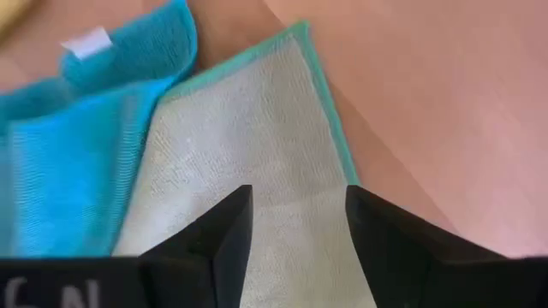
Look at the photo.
Give the horizontal offset in the image from the fingertips to the teal towel near (x=74, y=118). Answer: left 0.119m
If I'm looking through this camera, how far away is the teal towel near (x=74, y=118)? Answer: 0.149m
Homework: in the wrist camera image, how far above or below the gripper axis is the teal towel near (x=74, y=118)? Answer: up 0.021m
